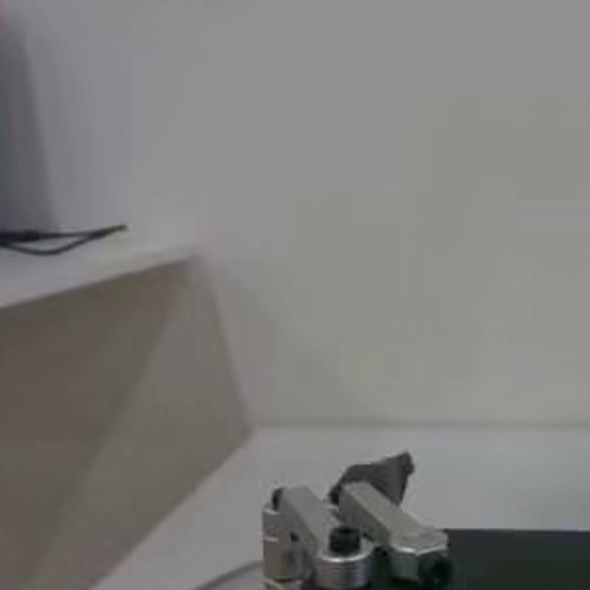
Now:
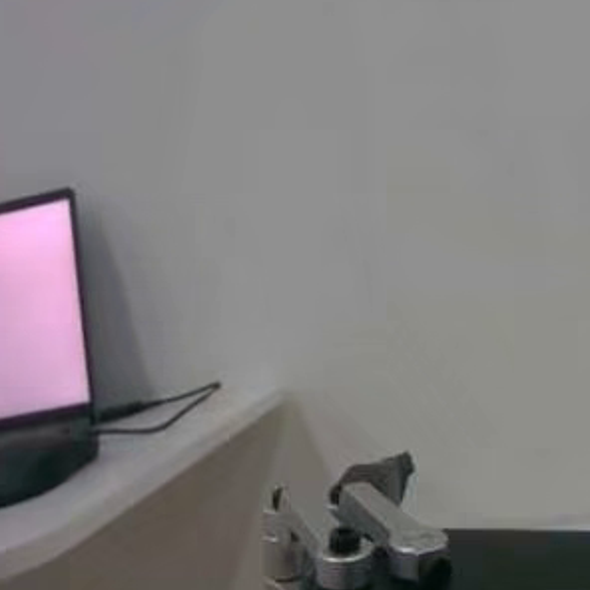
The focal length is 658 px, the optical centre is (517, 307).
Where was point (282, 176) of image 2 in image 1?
[222, 27]
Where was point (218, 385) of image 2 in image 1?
[124, 227]
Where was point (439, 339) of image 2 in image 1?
[355, 224]
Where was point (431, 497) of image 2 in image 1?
[321, 377]
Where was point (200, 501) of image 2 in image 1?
[87, 343]
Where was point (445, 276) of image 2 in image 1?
[371, 162]
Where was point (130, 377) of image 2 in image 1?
[31, 206]
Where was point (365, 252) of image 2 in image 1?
[296, 122]
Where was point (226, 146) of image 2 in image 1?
out of view
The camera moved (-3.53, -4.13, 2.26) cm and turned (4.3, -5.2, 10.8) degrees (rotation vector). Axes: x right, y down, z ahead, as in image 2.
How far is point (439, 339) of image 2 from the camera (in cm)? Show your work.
In image 1: (355, 224)
Lens distortion: small
Corrected for the turn = (355, 224) rotated by (-4.3, 5.2, -10.8) degrees = (410, 300)
Shift in y = 300 − 339 = -39 px
Pixels from centre = 300 − 307 = -7 px
Depth = (focal length × move down − pixels from centre × move ahead) ÷ shift = (658 × (-4.13) − (-7) × 2.26) ÷ (-39) = (-2717.54 − (-15.82)) ÷ (-39) = -2701.72 ÷ (-39) = 69.3 cm
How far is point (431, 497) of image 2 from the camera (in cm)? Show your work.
In image 1: (321, 377)
Lens distortion: small
Corrected for the turn = (321, 377) rotated by (-4.3, 5.2, -10.8) degrees = (403, 455)
Shift in y = 455 − 497 = -42 px
Pixels from centre = 455 − 307 = 148 px
Depth = (focal length × move down − pixels from centre × move ahead) ÷ shift = (658 × (-4.13) − 148 × 2.26) ÷ (-42) = (-2717.54 − 334.48) ÷ (-42) = -3052.02 ÷ (-42) = 72.7 cm
